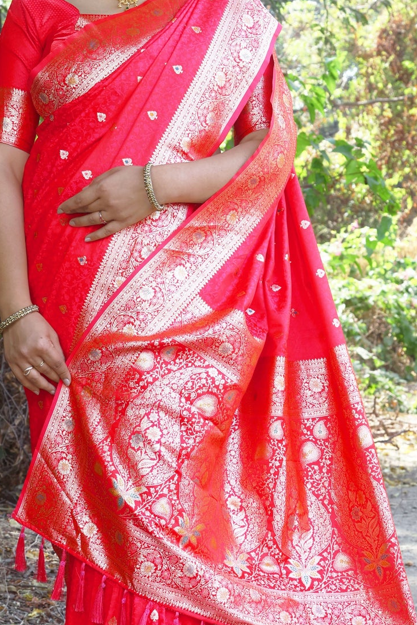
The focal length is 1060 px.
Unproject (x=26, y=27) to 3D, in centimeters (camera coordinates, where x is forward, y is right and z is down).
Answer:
(210, -36, -57)

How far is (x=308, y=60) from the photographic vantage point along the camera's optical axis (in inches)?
567

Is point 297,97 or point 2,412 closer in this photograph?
point 2,412

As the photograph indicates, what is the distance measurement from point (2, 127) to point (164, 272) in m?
0.46

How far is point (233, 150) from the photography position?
207 cm

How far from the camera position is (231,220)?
204cm

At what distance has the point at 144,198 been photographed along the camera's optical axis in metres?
1.96

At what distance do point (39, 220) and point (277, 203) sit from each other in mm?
477

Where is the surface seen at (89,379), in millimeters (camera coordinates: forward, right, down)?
(1925, -219, 123)

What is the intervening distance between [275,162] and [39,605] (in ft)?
5.98

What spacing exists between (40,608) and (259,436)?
1467 millimetres

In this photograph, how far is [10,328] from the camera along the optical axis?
2.01 metres

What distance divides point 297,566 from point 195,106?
2.97ft

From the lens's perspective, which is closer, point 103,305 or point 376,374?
point 103,305

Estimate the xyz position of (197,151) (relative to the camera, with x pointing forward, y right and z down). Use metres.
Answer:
(2.07, -0.02, -0.31)

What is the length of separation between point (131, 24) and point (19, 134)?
309mm

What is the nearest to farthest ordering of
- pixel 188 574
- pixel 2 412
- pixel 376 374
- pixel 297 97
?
pixel 188 574, pixel 2 412, pixel 297 97, pixel 376 374

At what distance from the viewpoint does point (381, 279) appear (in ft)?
28.6

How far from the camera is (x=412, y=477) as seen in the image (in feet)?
17.7

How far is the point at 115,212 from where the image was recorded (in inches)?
76.7

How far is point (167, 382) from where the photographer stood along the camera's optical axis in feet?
6.31

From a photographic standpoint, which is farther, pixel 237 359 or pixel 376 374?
pixel 376 374

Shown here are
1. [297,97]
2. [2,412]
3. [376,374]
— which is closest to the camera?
[2,412]
